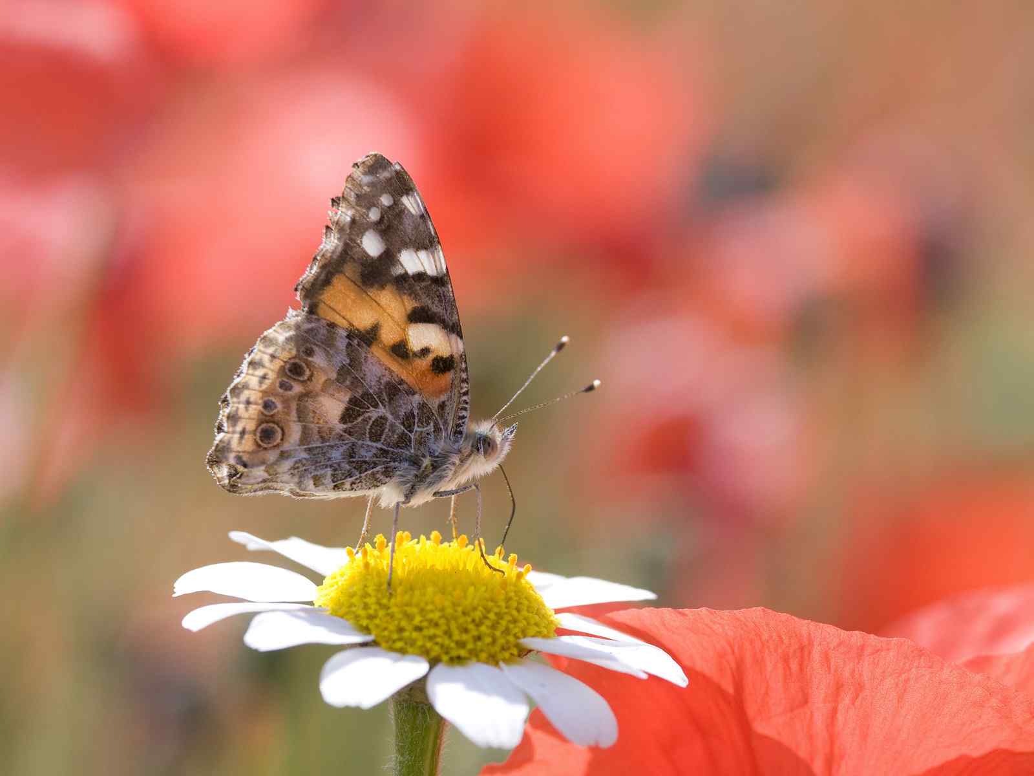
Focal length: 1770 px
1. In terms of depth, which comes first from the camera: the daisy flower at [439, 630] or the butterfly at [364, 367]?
The daisy flower is closer.
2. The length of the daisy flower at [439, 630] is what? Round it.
I'd say 4 centimeters.
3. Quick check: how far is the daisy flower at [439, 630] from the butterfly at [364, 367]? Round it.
I'd say 4 centimeters.
